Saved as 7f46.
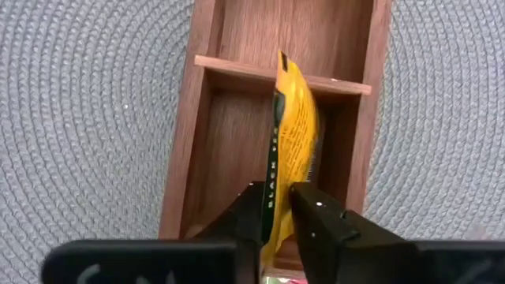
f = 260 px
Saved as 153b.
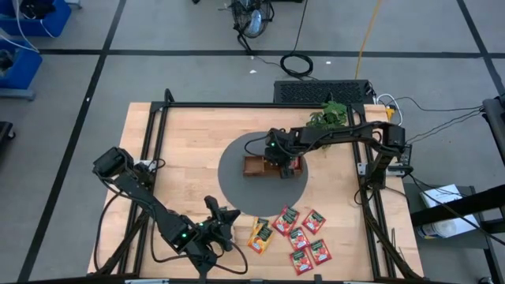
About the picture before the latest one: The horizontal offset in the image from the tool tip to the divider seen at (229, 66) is 2.1 centimetres left.
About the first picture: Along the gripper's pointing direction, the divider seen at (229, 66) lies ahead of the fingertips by 1.7 centimetres.
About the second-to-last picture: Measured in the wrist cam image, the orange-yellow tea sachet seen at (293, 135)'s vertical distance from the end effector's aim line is 2.8 centimetres up.
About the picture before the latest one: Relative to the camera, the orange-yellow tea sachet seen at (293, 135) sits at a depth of 8.6 centimetres.
